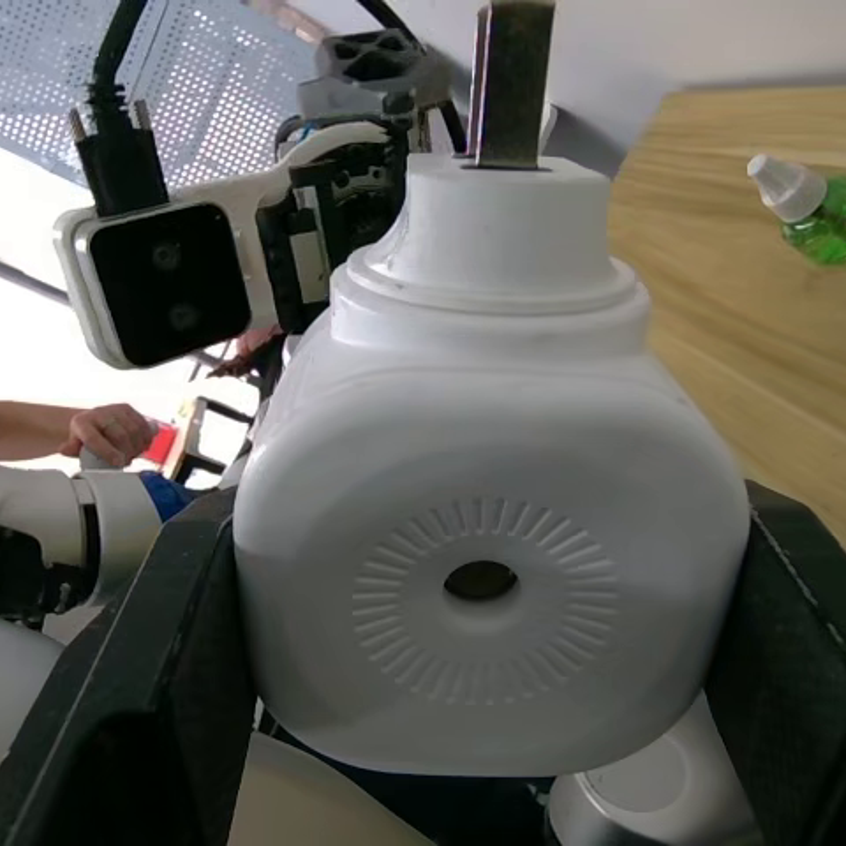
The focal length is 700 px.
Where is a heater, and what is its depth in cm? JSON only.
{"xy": [485, 563], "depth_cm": 7.8}
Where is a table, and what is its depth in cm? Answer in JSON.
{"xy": [832, 388], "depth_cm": 37.6}
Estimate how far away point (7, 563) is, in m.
0.290
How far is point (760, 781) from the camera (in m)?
0.072
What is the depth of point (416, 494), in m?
0.070
